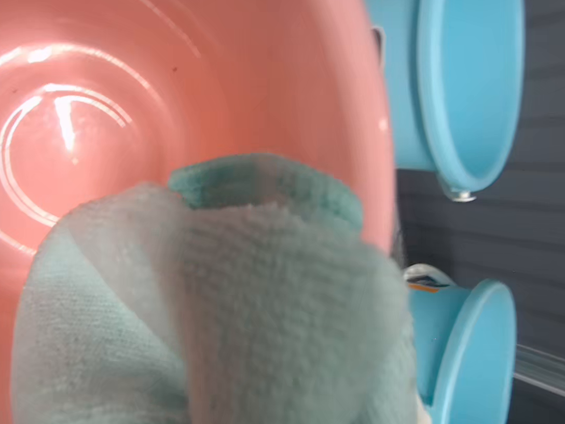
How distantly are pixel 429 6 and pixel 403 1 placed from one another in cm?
3.6

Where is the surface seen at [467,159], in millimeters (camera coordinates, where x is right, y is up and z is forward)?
(181, 49, 361)

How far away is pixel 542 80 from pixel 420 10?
1.013 feet

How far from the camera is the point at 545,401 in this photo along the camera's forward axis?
0.576 m

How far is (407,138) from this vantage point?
306 mm

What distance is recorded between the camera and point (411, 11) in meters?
0.264

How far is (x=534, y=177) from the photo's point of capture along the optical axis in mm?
506

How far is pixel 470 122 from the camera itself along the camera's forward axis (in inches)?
15.51

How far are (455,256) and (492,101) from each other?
1.033 ft

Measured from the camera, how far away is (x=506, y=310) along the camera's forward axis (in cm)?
44.0

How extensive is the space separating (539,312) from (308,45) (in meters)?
0.647

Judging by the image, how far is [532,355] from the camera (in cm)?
61.6

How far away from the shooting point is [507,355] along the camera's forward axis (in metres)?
0.465

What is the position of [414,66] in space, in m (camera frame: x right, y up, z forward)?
(0.099, 0.104, 0.273)

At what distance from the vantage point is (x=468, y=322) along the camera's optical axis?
34.0cm

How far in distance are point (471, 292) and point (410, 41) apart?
235 millimetres

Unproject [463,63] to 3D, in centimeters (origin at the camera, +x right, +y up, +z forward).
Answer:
(19.7, 15.4, 40.1)
